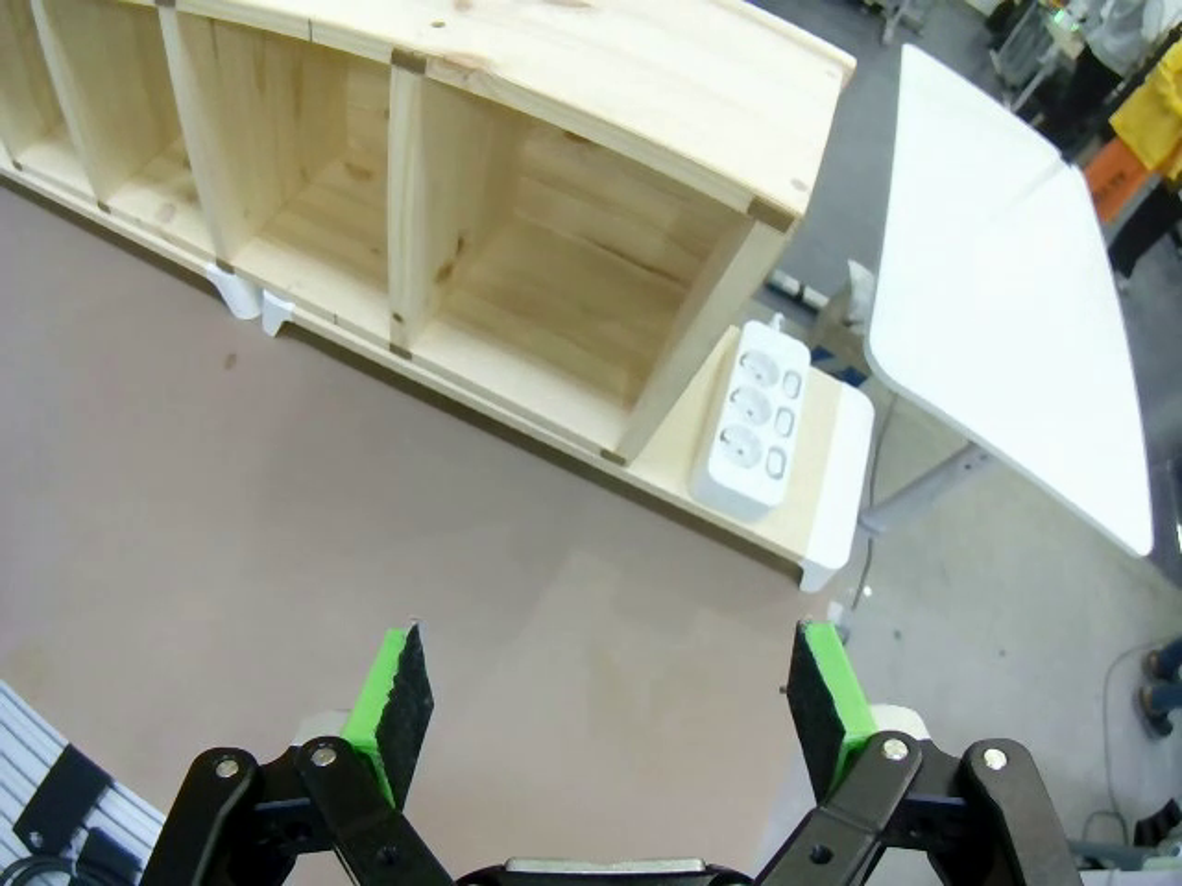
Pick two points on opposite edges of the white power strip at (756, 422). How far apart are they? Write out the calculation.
Real size ~ 7.6 cm
Edge pixels: (711, 410), (797, 434)
Size in the image = sqrt((797 - 711)**2 + (434 - 410)**2) = 89 px
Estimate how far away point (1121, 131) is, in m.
2.396
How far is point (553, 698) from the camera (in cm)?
49.1
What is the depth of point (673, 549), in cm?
57.1
